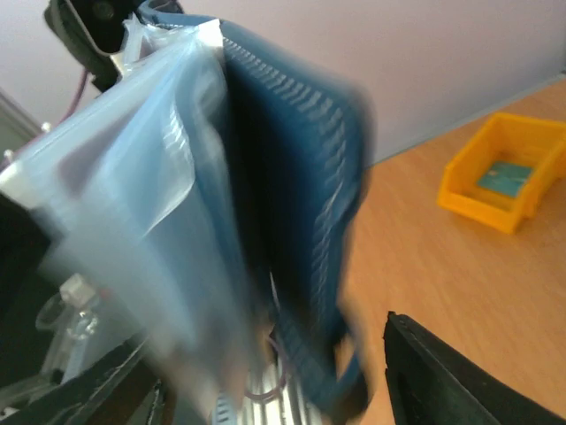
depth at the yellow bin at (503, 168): 58.5 centimeters
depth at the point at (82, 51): 24.2 centimeters
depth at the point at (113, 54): 23.9 centimeters
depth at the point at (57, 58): 59.1 centimeters
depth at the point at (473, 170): 57.7 centimeters
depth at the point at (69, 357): 76.4 centimeters
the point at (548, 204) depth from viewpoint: 51.3 centimeters
